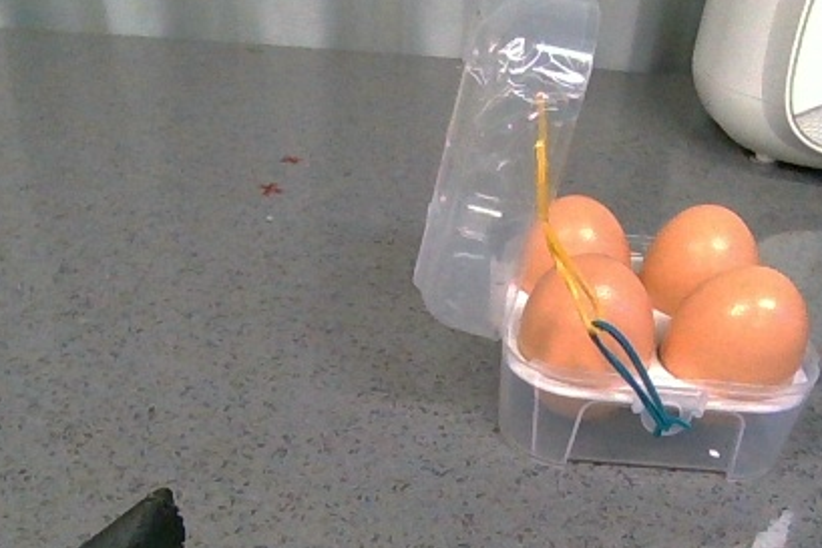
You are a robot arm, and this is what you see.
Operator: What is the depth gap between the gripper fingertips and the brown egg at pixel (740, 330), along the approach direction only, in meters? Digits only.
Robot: 0.129
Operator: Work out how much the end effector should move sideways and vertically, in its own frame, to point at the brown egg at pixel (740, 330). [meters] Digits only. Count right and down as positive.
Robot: +0.080, +0.043
